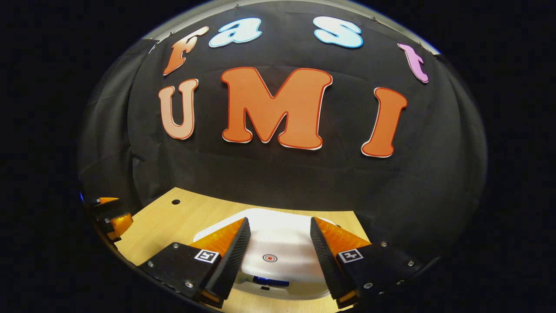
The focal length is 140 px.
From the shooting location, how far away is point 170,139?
53.9 cm

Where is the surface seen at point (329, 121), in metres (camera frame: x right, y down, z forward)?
(0.153, -0.135, 0.389)

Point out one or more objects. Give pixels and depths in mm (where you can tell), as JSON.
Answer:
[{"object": "table", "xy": [173, 221], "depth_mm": 457}, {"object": "lid", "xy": [278, 241]}]

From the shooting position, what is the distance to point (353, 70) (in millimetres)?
289

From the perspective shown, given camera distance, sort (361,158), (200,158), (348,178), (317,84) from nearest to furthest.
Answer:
1. (317,84)
2. (361,158)
3. (348,178)
4. (200,158)

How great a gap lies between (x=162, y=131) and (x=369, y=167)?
98.2cm

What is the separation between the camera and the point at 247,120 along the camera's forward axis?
431mm

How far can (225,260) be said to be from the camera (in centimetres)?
6.4

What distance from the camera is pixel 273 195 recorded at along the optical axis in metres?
0.581

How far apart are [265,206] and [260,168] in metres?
0.248

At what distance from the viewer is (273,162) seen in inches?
19.59

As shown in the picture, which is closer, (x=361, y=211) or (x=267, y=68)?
(x=267, y=68)

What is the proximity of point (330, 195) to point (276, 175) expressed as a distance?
0.249m

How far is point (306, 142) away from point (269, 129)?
5.02 inches

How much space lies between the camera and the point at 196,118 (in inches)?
18.11

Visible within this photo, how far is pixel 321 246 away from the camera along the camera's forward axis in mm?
89

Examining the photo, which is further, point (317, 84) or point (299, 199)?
point (299, 199)

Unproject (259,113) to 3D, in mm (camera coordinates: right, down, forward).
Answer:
(-62, -168, 412)
